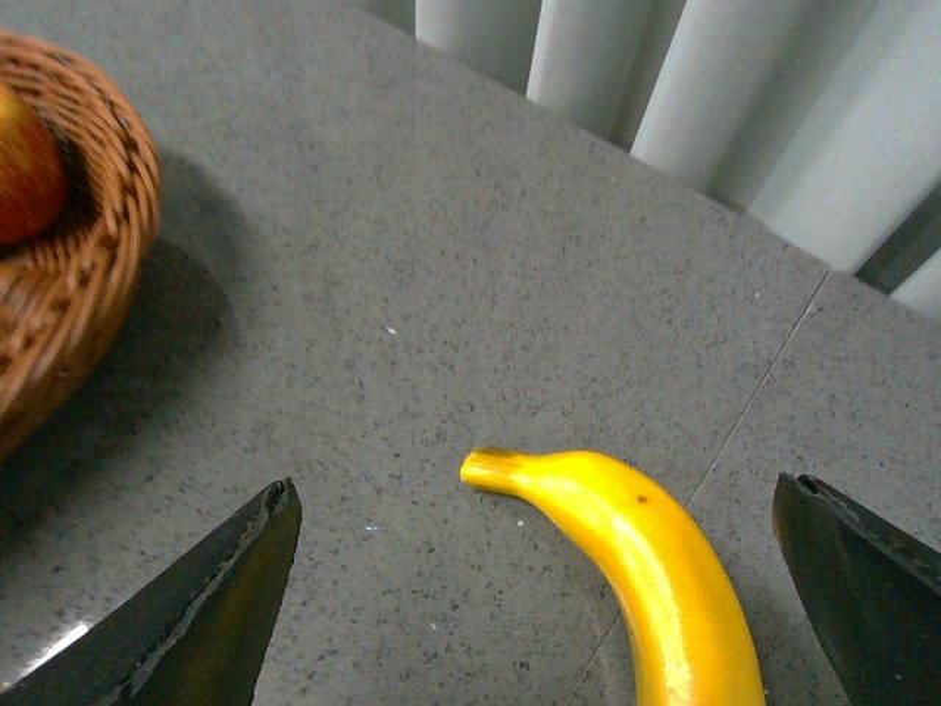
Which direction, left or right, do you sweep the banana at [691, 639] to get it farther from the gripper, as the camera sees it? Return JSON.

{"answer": "right"}

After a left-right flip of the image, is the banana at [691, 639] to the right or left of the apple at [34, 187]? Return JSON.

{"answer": "left"}

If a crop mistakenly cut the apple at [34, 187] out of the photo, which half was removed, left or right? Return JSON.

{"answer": "left"}

